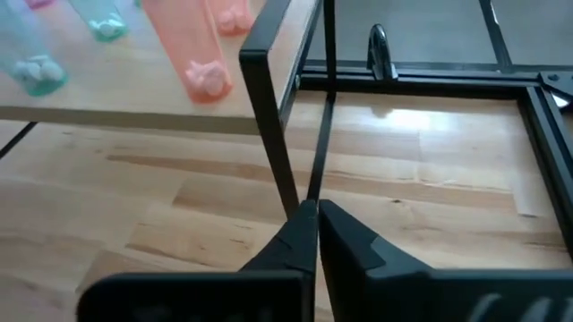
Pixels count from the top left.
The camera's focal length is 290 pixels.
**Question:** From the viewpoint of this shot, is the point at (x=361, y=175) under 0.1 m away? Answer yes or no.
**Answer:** no

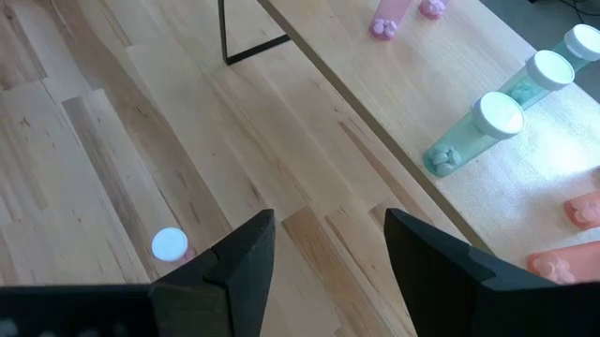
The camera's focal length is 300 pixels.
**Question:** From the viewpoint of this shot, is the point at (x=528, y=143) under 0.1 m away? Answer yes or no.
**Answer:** no

